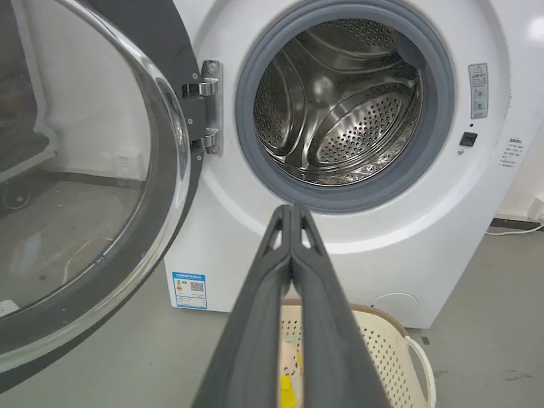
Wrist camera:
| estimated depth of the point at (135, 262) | 11.8 in |
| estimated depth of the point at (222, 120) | 17.2 in |
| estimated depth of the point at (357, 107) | 29.2 in |
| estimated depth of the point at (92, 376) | 21.4 in |
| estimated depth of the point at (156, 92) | 9.7 in |
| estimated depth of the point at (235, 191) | 19.7 in |
